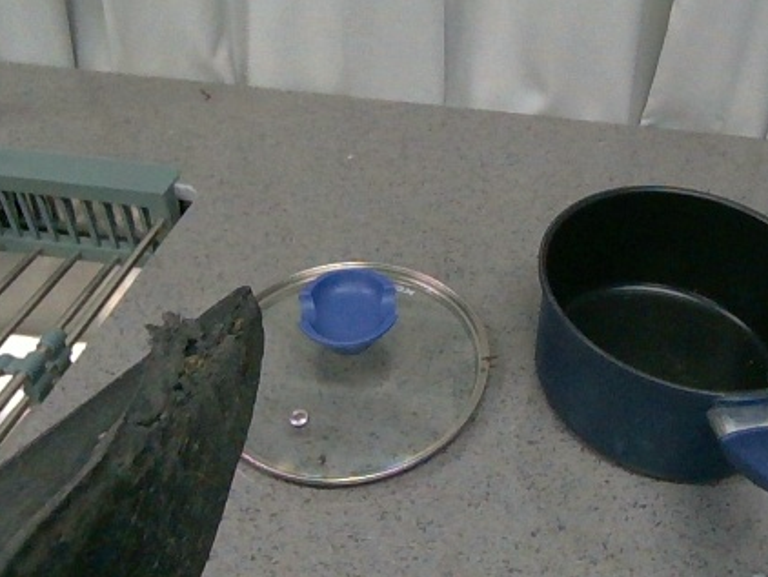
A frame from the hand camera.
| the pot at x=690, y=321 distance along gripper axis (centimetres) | 29.9 |
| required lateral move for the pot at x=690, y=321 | right |
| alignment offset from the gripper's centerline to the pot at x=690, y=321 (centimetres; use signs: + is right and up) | 12.7, -26.0 |
